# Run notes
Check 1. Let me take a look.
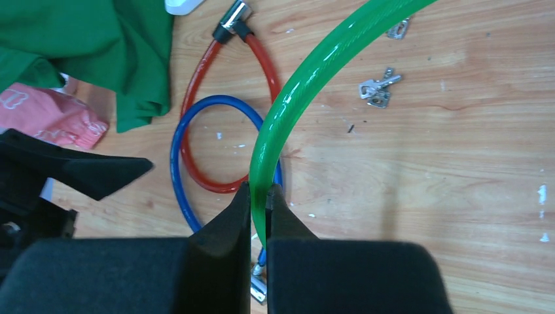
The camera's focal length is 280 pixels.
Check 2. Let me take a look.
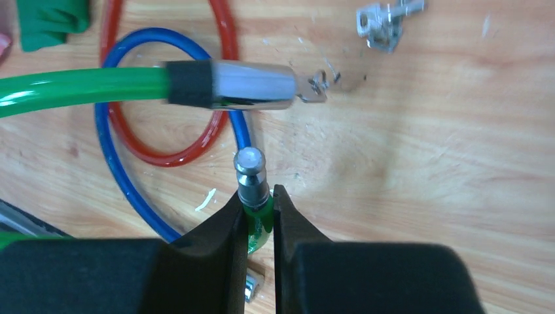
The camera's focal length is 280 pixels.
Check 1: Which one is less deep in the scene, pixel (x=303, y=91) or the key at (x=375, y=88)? pixel (x=303, y=91)
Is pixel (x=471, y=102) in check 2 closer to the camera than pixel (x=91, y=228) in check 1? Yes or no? yes
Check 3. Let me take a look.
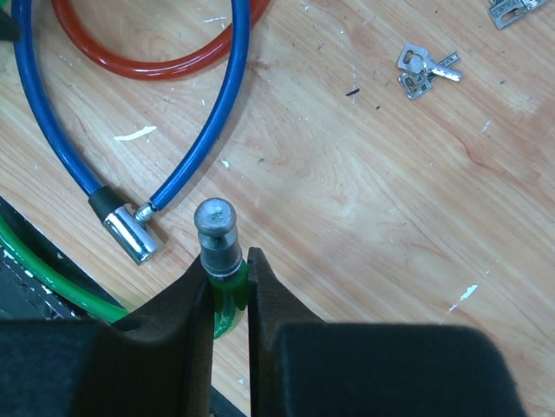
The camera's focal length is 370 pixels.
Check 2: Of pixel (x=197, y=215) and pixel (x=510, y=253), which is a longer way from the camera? pixel (x=197, y=215)
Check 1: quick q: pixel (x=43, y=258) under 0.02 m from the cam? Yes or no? no
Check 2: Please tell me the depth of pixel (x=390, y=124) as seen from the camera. about 0.188 m
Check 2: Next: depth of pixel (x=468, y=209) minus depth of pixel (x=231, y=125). about -0.049 m
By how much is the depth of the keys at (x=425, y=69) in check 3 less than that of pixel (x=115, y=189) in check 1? 0.040 m
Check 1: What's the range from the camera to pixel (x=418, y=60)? about 0.263 m
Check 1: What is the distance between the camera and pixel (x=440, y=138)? about 0.249 m
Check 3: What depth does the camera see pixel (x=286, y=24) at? about 0.256 m
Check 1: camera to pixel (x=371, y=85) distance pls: about 0.279 m
